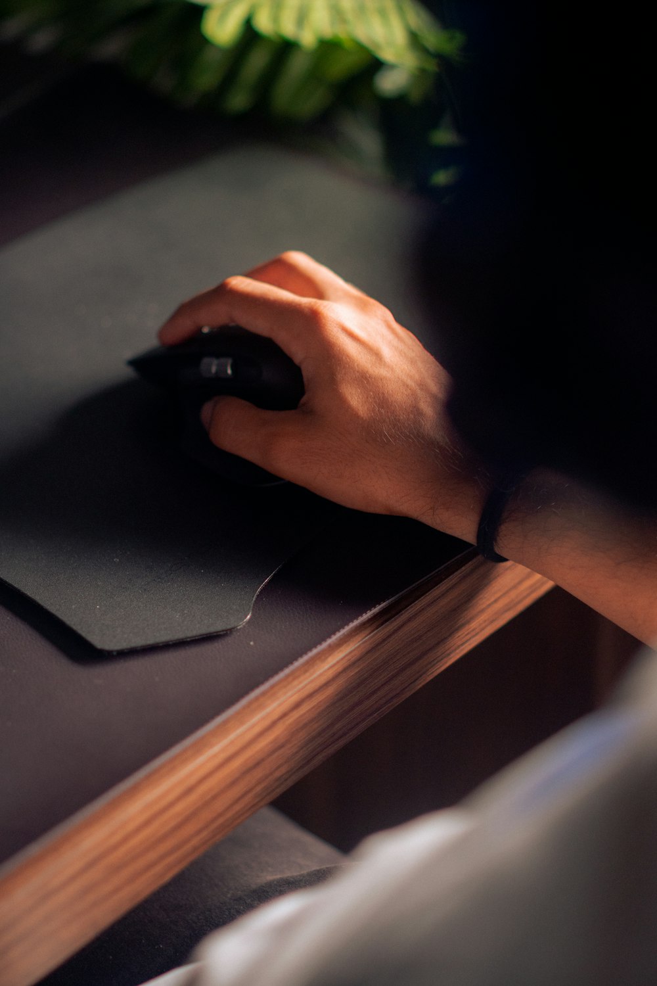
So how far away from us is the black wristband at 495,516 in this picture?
~0.728 m.

